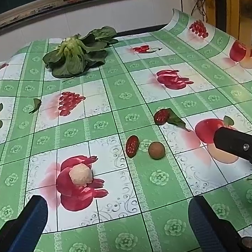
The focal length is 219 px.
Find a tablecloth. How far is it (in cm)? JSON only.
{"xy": [155, 240], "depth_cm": 19.8}
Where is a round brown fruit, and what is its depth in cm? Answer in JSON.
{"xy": [156, 149], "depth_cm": 26.6}
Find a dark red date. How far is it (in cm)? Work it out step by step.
Location: (132, 145)
Opposite edges: (129, 157), (134, 135)
Apparent span = √((134 - 129)² + (157 - 135)²) = 23 px
Real span ≈ 3.1 cm
Depth = focal length · real span / apparent span = 219 · 3.1 / 23 = 29.5 cm
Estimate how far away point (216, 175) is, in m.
0.241
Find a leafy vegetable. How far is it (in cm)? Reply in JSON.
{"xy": [79, 56], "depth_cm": 50.0}
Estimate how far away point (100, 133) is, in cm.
33.0
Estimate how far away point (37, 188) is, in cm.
26.9
